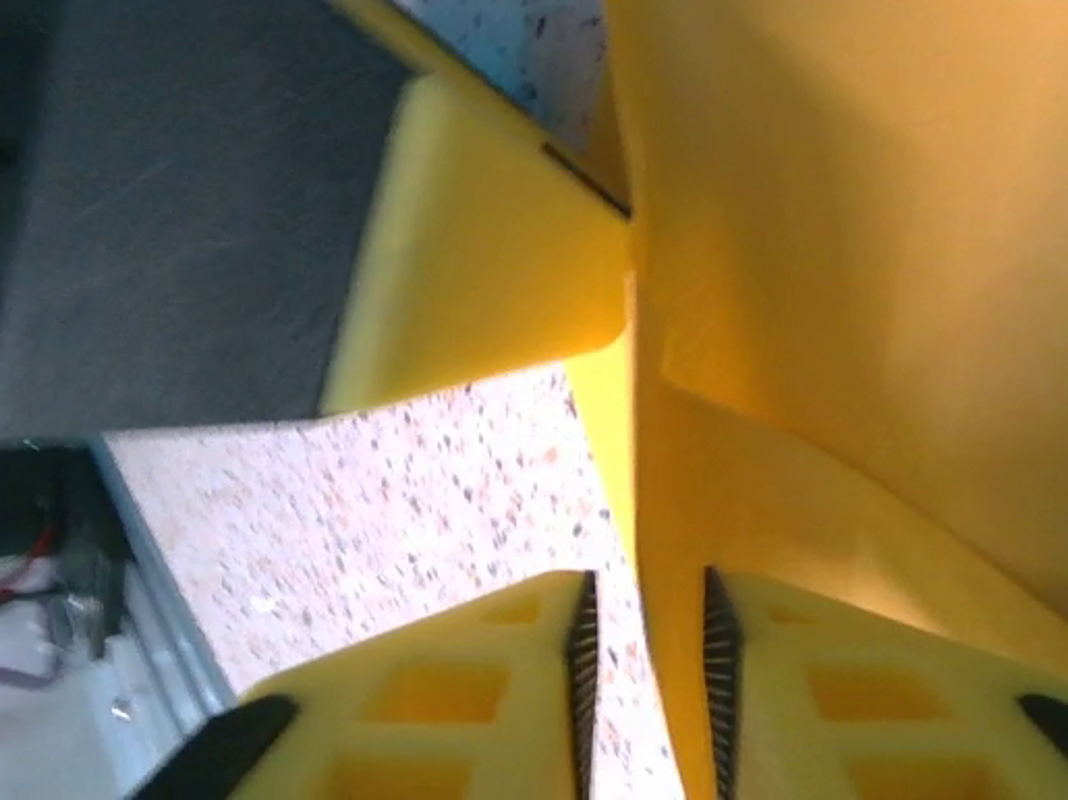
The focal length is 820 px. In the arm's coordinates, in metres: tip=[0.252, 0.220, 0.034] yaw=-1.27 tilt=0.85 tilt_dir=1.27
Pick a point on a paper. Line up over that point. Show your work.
Paper: pixel (948, 220)
Where the gripper would land: (771, 561)
Offset right in the picture ~ 0.023 m
Offset up in the picture ~ 0.044 m
Picture right, in the arm's axes = (cos(yaw), sin(yaw)) = (cos(-1.27), sin(-1.27)) = (0.296, -0.955)
Picture up, in the arm's axes = (-sin(yaw), cos(yaw)) = (0.955, 0.296)
Move = offset right * picture right + offset up * picture up = 0.023 * (0.296, -0.955) + 0.044 * (0.955, 0.296) = (0.049, -0.009) m
New position = tip + move = (0.252, 0.220) + (0.049, -0.009) = (0.301, 0.211) m
Distance to move = sqrt(0.049**2 + (-0.009)**2) = 0.050 m
Lined up to begin with (within 0.02 m)? 0.050 >= 0.02, so no
